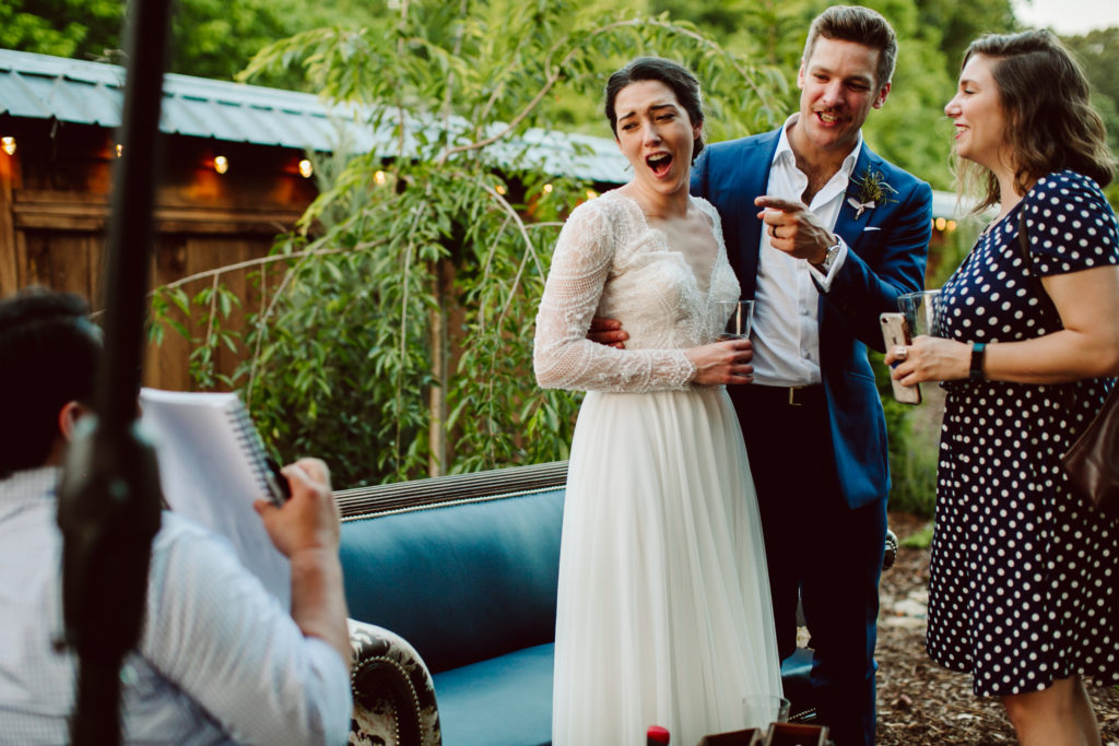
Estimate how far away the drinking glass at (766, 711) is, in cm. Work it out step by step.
Endpoints: (743, 713), (788, 713)
Actual size: about 8.5 cm
Size in the image = 788 - 743 = 45 px
Focal length: about 950 px
Depth = focal length * actual size / size in the image = 950 * 8.5 / 45 = 179.4 cm
